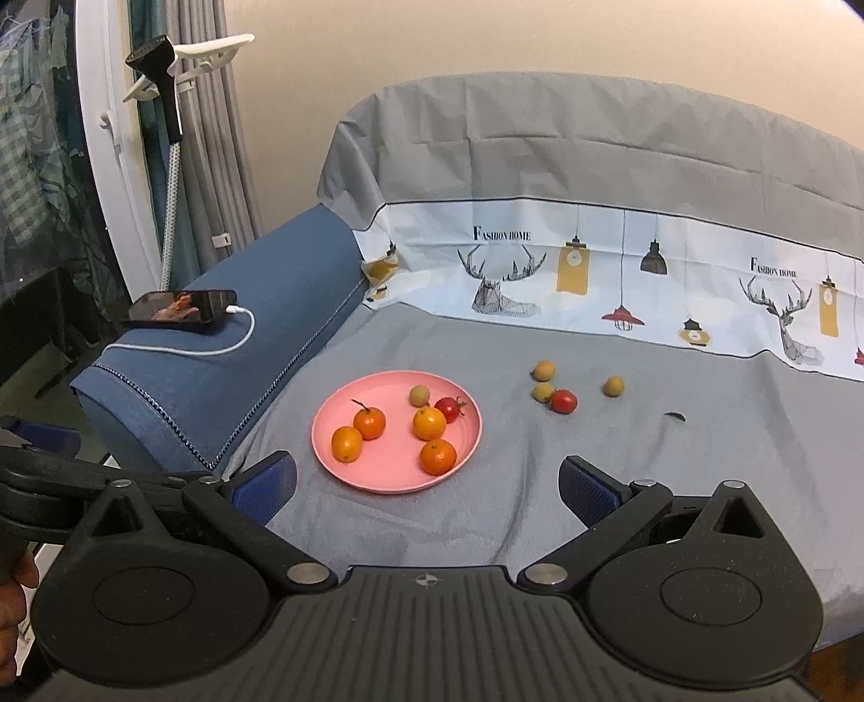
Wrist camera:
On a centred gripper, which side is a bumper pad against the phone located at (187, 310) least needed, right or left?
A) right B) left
A)
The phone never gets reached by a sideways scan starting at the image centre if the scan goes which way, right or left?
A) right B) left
A)
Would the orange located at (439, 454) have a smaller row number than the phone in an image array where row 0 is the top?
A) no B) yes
A)
